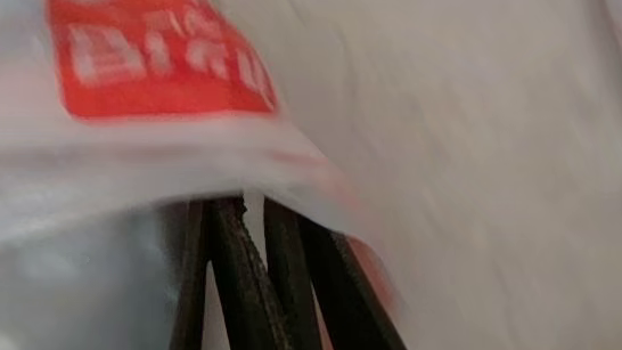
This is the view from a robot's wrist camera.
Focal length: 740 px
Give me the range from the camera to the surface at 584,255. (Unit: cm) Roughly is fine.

37 cm

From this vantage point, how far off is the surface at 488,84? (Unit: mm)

364 mm

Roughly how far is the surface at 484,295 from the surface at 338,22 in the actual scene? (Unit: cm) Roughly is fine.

15 cm

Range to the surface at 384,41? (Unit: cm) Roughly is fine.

36 cm

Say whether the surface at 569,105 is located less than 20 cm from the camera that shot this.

no

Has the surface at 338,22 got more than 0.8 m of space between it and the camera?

no

